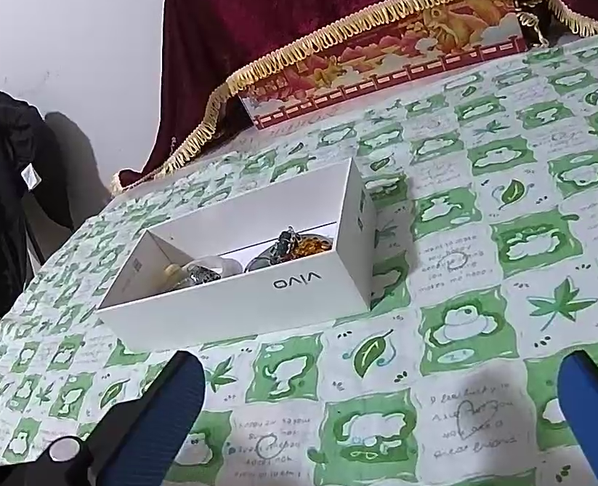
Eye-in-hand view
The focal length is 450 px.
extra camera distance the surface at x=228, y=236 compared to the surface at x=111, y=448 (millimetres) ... 268
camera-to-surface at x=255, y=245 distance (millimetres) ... 344
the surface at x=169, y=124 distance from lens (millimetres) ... 657
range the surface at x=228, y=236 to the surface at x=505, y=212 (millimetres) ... 203
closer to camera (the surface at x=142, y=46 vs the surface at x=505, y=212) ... surface at x=505, y=212
